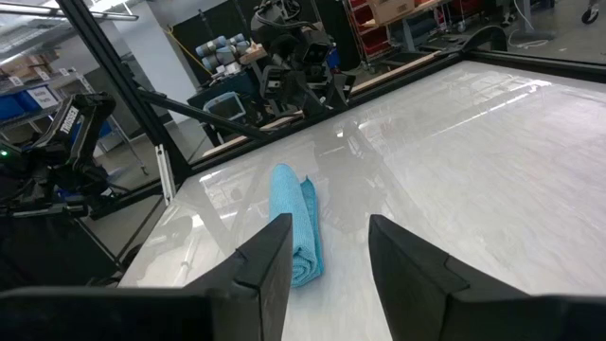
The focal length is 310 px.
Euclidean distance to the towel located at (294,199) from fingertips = 26 centimetres.
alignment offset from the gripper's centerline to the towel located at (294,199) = 2 centimetres to the left, 10 centimetres down.
